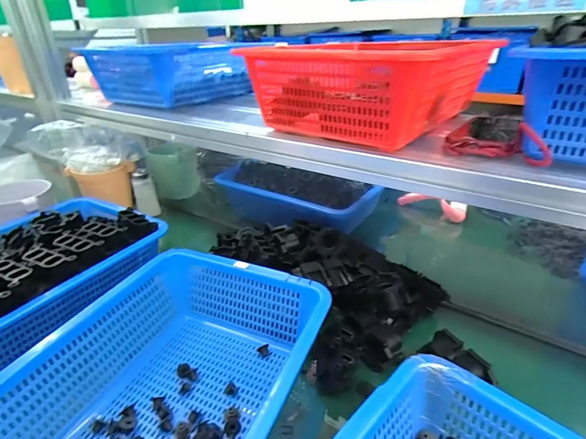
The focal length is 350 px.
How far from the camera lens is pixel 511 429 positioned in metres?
0.346

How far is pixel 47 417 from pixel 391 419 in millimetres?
404

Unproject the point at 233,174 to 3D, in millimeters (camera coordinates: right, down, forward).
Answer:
(-157, -120, 922)

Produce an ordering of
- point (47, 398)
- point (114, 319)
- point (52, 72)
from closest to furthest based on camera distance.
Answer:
point (47, 398) < point (114, 319) < point (52, 72)

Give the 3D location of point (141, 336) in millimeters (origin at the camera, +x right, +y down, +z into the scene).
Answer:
(-237, 182, 544)

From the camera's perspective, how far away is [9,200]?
0.777 meters

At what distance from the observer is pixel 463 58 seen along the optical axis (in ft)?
1.472

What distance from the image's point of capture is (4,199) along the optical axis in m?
0.772

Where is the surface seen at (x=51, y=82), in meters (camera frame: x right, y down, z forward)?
(-0.588, -0.335, 0.850)

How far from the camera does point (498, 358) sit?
31.83 inches

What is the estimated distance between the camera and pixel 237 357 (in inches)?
21.15

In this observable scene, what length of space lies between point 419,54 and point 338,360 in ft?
1.266

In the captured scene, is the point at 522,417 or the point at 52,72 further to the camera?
the point at 52,72

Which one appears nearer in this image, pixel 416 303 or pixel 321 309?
pixel 321 309

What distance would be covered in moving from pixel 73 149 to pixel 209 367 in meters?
0.675

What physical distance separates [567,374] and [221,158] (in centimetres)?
103.3

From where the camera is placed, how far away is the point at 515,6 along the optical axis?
422 millimetres

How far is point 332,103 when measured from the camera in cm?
51.0

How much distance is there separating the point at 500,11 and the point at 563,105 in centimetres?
15.9

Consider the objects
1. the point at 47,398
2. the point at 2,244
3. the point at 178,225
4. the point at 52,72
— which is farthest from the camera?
the point at 178,225

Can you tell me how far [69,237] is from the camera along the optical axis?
59.1 centimetres

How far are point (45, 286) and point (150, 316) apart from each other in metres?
0.158

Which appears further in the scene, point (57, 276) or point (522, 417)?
point (57, 276)
